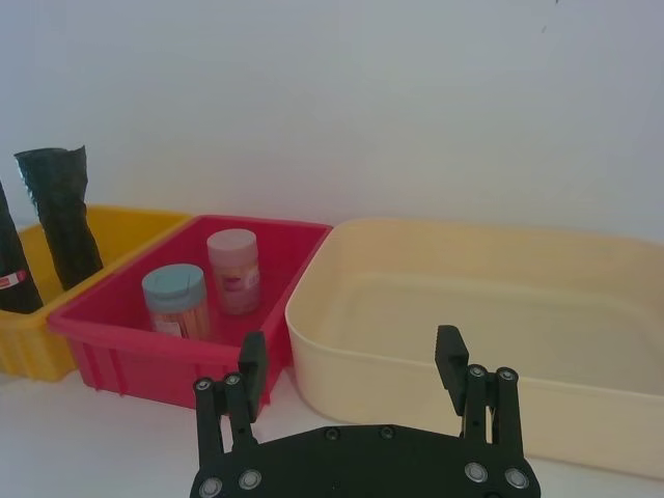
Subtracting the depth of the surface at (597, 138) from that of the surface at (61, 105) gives 14.0 cm.
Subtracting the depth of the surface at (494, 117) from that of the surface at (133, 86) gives 8.6 cm.
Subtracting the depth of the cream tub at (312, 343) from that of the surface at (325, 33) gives 18.9 cm.
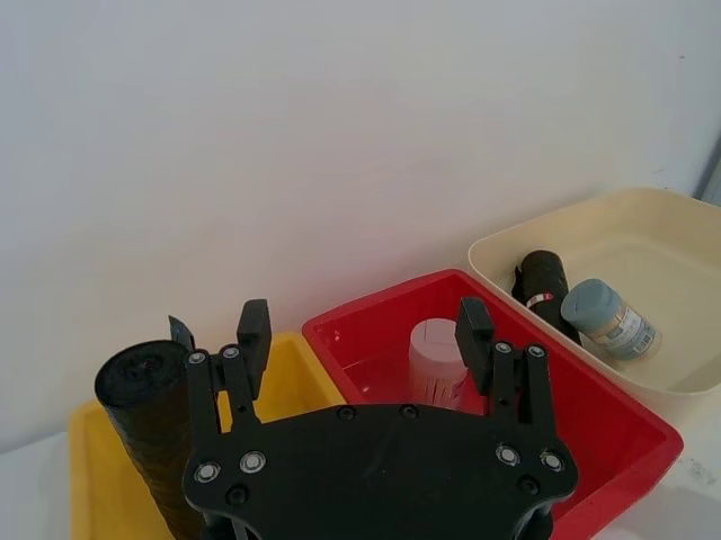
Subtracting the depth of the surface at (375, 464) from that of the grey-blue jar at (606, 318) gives 32.8 cm.
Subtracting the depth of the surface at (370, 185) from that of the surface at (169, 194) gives -9.4 cm.
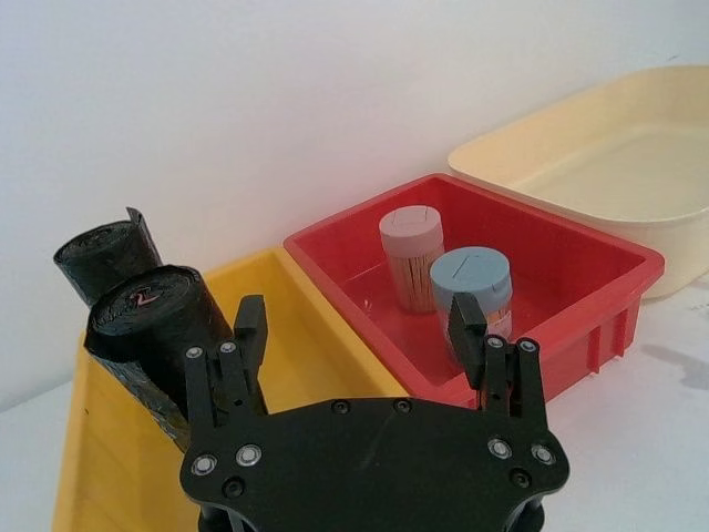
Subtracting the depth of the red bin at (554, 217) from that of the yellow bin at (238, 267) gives 6.0 cm.
